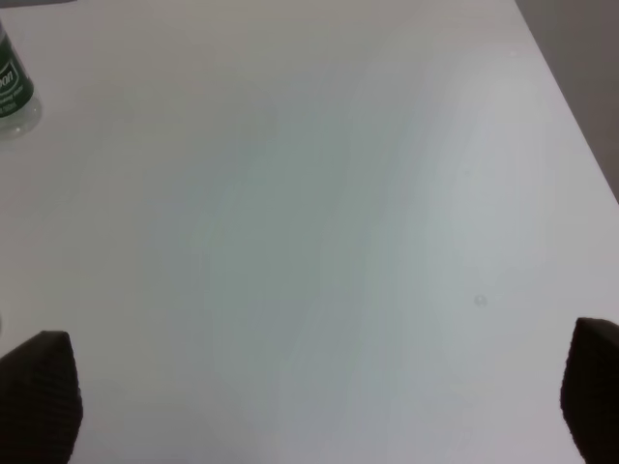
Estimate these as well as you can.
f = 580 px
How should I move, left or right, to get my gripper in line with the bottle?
With the gripper as reference, the bottle sits to the left.
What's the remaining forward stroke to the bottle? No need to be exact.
Depth-wise, along the approach, the bottle lies in front of the fingers by 359 mm.
